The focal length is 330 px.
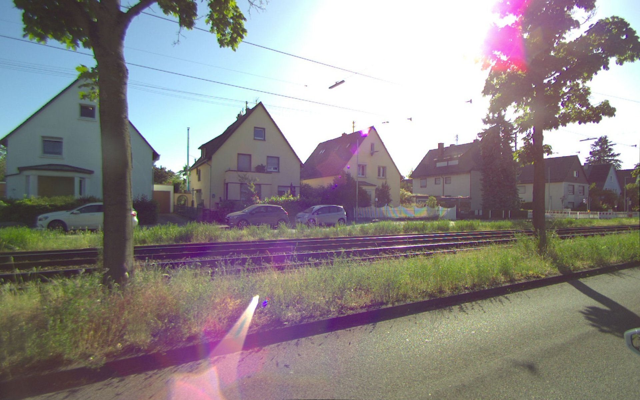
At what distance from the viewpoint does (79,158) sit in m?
24.2

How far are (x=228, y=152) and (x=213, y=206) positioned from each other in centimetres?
483

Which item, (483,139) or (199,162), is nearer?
(199,162)

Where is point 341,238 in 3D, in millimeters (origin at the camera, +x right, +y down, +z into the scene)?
(707, 1304, 12200)

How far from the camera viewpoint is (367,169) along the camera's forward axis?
3792 cm

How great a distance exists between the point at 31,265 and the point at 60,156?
2127 cm

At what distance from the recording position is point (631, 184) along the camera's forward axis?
2667 inches

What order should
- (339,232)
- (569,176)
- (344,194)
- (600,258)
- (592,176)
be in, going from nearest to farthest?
(600,258) < (339,232) < (344,194) < (569,176) < (592,176)

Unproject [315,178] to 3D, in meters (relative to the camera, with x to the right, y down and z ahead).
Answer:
(-0.86, -2.81, 40.49)

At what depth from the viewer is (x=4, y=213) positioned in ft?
58.3

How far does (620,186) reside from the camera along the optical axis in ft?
229

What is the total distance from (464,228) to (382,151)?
832 inches

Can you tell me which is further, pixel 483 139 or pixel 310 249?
pixel 483 139

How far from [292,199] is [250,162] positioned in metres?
7.03

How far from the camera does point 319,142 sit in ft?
155

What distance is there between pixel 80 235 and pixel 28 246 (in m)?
1.36

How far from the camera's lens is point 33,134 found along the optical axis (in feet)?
75.1

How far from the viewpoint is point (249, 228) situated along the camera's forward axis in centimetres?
1359

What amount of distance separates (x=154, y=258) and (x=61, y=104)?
76.8 ft

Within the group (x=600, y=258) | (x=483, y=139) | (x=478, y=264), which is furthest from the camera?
(x=483, y=139)

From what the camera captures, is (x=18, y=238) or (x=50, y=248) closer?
(x=50, y=248)

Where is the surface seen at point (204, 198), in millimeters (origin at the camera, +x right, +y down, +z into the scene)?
(-11154, -366, 31034)

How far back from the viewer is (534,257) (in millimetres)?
7474
